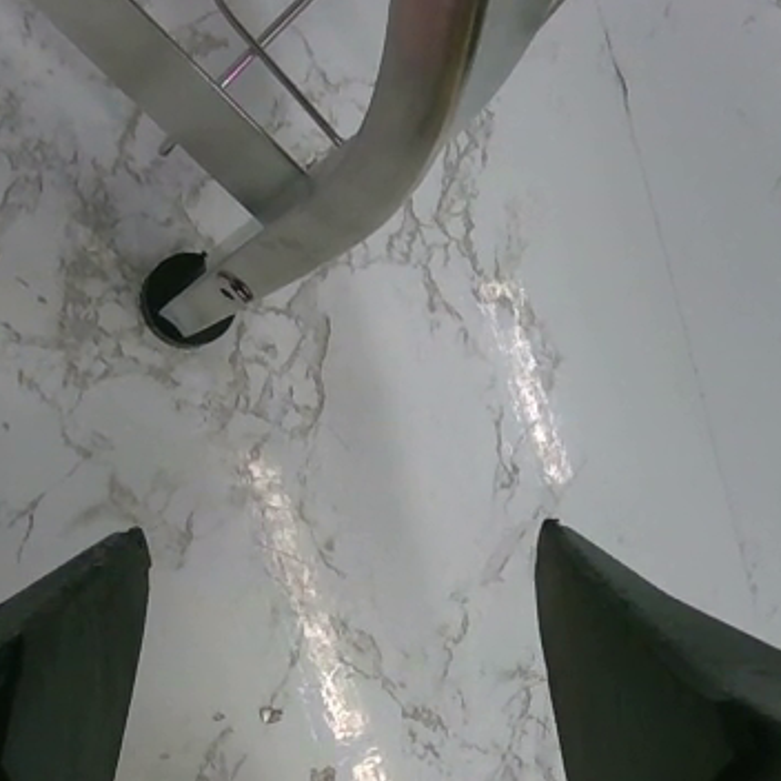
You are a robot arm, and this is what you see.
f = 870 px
the rack leg at (358, 154) depth along approach from fingertips = 8 millimeters
the rack leg at (358, 154) left-right offset from the gripper axis = right by 3 millimeters
